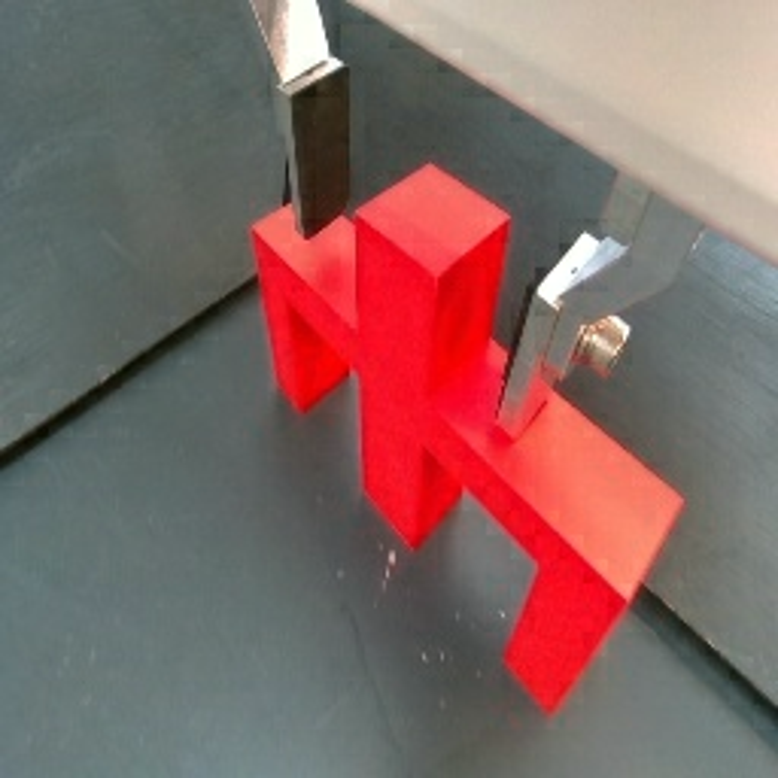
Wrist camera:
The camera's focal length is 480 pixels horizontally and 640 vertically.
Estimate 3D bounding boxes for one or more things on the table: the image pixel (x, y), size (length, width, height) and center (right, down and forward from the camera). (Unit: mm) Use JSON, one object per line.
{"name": "red plastic block", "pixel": [402, 296], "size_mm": [151, 31, 102], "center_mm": [11, 2, 164]}

